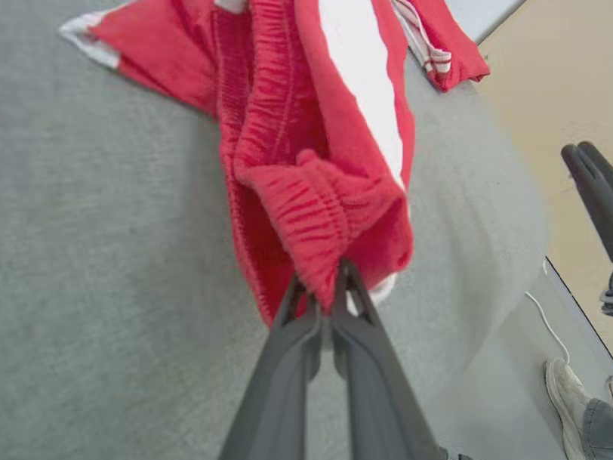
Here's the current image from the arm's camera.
Question: Say which is more distant from the camera: pixel [198, 130] or pixel [66, 342].
Options: pixel [66, 342] | pixel [198, 130]
Answer: pixel [198, 130]

Question: Give the 3D distance separating pixel [605, 358] and pixel [66, 342].
Options: 2.05 m | 1.43 m
Answer: 1.43 m

Question: Measure the straight-line distance from pixel [589, 269] to pixel [198, 130].
Options: 1.32 m | 2.38 m
Answer: 1.32 m

